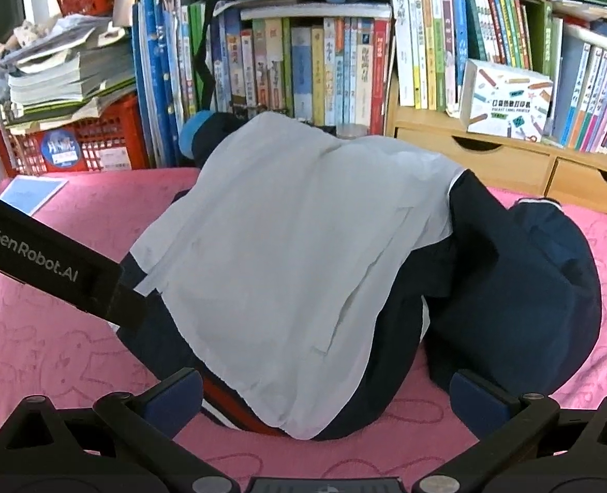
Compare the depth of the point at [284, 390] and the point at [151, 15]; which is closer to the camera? For the point at [284, 390] versus the point at [151, 15], closer to the camera is the point at [284, 390].
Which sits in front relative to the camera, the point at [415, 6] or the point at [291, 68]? Looking at the point at [415, 6] and the point at [291, 68], the camera sits closer to the point at [415, 6].
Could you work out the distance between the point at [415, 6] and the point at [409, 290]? Straight-line distance, the point at [415, 6] to the point at [409, 290]: 38.5 centimeters.
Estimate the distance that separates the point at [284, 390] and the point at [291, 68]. The straight-line distance between the point at [284, 390] and the point at [291, 68] is 41.4 centimeters.
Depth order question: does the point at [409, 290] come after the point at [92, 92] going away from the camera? no
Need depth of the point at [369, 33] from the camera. Looking through the camera, the point at [369, 33] is about 43.7 centimeters away.
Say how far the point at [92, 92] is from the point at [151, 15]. In the real scene, the point at [92, 92] and the point at [151, 15] are separated by 12.7 centimeters, point to point.
